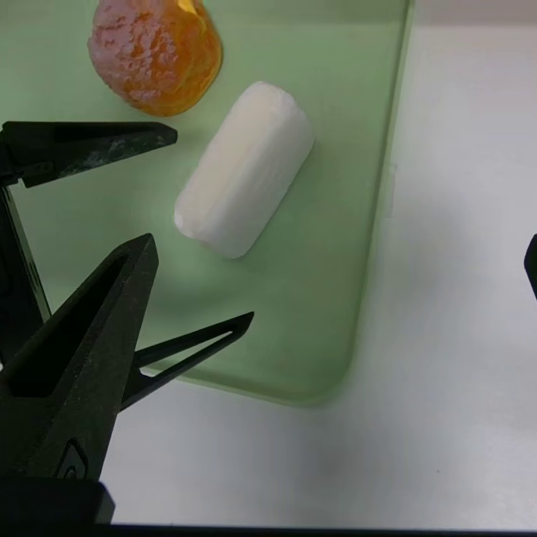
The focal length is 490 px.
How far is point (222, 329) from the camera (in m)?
0.21
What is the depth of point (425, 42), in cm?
27.8
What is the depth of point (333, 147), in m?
0.28
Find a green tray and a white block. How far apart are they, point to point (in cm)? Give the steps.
Green tray: at (0, 66), depth: about 36.3 cm
White block: at (262, 142), depth: about 23.1 cm
Offset across the image: about 22.9 cm
Depth offset = 36.3 - 23.1 = 13.2 cm
Straight-line distance = sqrt(offset across the image^2 + depth offset^2) = sqrt(22.9^2 + 13.2^2) = 26.4 cm
